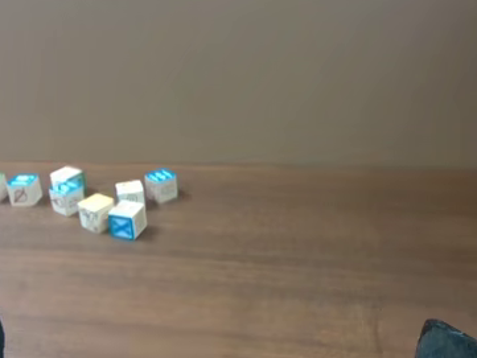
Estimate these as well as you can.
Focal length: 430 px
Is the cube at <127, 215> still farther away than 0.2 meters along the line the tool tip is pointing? Yes
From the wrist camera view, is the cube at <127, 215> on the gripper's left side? Yes
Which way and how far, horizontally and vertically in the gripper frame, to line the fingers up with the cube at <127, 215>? Left 0.090 meters / down 0.151 meters
